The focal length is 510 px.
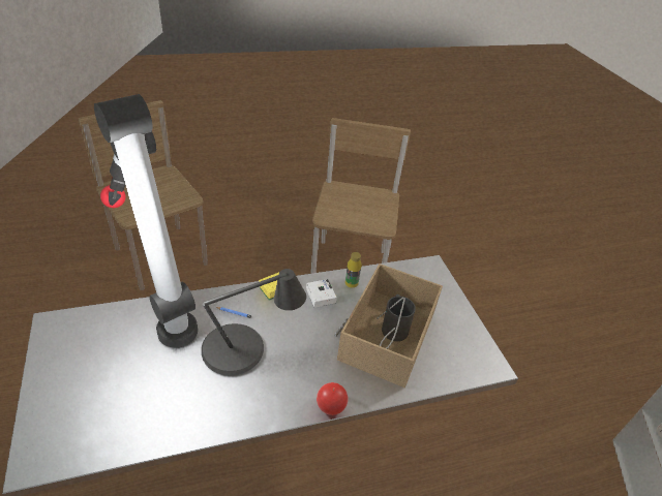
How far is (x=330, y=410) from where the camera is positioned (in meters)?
1.258

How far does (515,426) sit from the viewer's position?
7.813 feet

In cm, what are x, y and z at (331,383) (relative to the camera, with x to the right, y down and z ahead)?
(0.1, 34.1, 128.8)

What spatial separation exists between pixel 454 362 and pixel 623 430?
1367 mm

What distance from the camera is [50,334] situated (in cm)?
141.1

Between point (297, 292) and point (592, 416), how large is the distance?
188.9cm

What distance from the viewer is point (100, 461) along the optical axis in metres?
1.164

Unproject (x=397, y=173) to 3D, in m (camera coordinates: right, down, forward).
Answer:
(0.366, -0.411, 2.817)

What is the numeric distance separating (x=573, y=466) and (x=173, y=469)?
1.720 meters

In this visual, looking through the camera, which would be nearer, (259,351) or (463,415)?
(259,351)

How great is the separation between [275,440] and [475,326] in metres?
1.130

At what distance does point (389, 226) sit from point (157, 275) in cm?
158.6

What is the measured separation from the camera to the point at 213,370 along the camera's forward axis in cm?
135.7

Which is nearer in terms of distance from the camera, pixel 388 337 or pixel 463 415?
pixel 388 337

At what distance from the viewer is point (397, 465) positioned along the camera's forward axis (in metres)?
2.195

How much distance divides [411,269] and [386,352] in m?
0.470

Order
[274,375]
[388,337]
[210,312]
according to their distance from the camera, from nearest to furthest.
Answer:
[210,312] → [274,375] → [388,337]

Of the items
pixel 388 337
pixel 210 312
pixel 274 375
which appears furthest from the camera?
pixel 388 337

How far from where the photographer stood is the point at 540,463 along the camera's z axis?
7.398ft

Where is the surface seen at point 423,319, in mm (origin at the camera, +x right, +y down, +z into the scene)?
(281, 218, 1558)

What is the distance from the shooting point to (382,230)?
2643 mm

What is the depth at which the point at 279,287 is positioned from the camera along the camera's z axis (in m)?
1.297
